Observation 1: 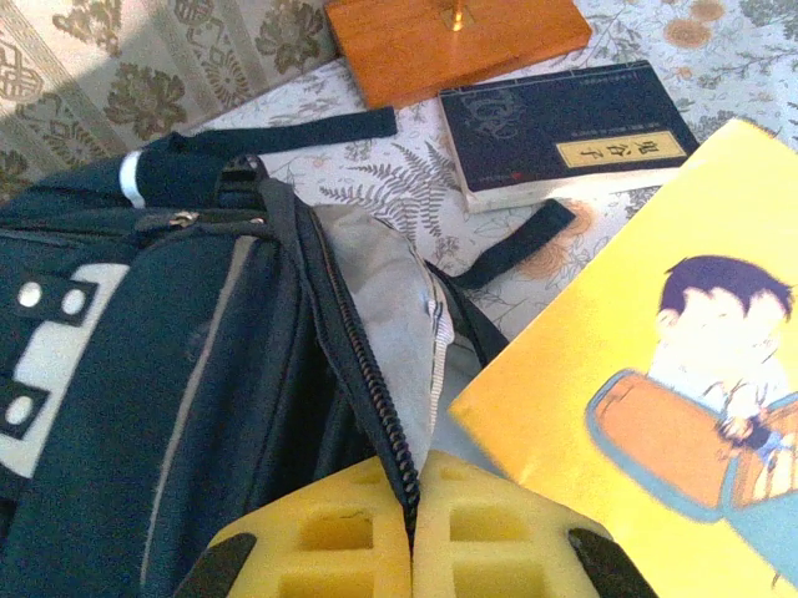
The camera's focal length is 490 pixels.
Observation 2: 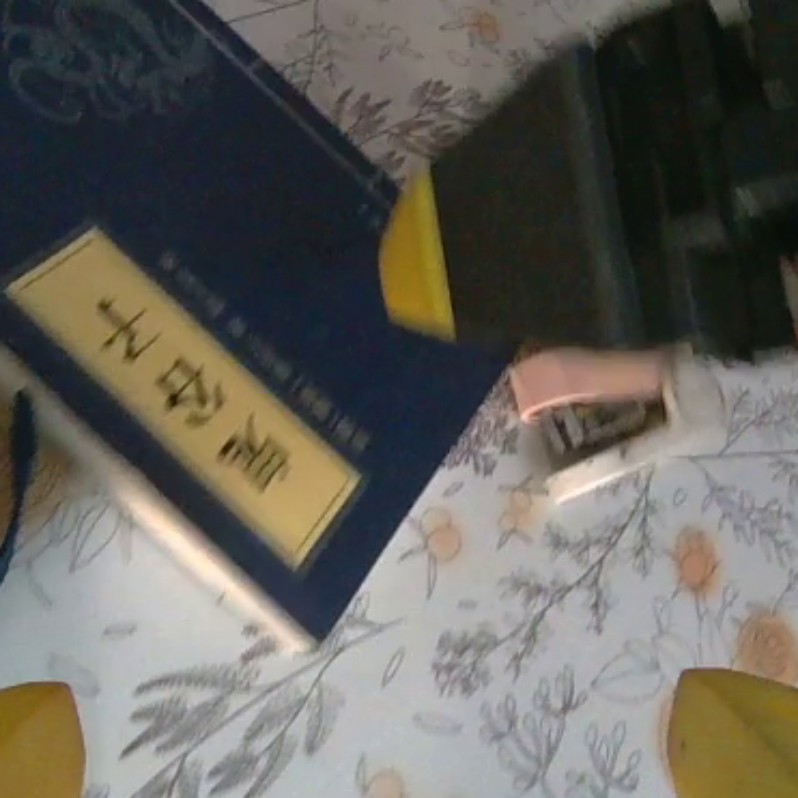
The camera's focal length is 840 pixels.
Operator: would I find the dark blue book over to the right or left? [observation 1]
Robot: right
